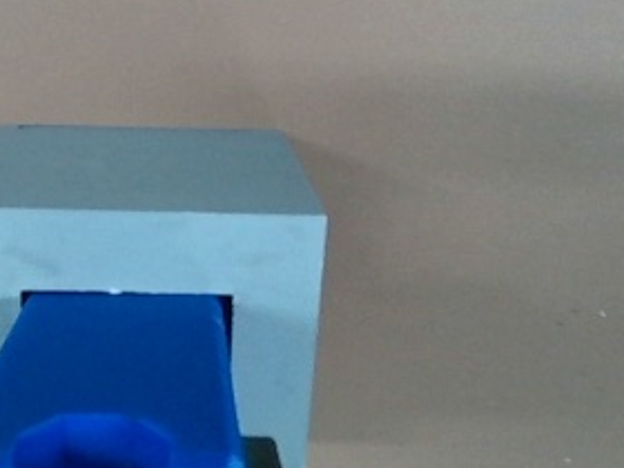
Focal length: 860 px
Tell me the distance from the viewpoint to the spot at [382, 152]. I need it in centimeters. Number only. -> 27.8
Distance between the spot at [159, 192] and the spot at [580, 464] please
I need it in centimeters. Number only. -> 20.6
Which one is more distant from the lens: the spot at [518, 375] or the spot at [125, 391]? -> spot at [518, 375]
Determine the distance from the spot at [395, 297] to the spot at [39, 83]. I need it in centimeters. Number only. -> 13.6
